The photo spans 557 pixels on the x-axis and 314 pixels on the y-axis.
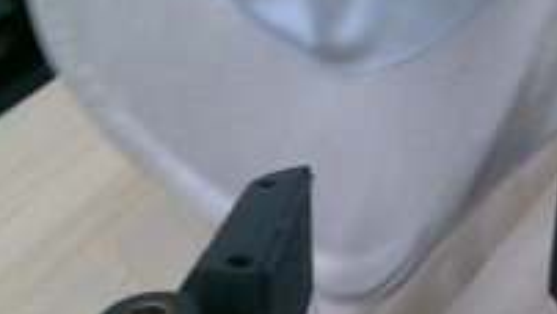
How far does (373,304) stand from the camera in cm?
27.2

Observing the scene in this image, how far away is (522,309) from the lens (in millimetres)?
243

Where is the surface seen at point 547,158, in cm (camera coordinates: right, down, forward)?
(14.2, 0.0, 29.9)

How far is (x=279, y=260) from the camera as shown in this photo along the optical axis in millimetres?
84

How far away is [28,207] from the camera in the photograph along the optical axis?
0.41 metres

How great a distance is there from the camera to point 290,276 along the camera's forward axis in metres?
0.09

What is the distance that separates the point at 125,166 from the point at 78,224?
0.157 feet

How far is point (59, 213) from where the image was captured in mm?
395

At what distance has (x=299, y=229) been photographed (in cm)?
9.8

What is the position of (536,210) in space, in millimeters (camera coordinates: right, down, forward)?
(127, 26, 278)

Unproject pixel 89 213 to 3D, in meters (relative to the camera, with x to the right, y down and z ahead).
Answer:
(-0.111, 0.035, 0.386)

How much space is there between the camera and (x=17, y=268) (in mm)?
369

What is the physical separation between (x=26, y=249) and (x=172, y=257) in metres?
0.10

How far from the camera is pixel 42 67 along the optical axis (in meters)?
1.74

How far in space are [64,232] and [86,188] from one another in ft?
0.12

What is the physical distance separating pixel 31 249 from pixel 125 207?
0.189 feet
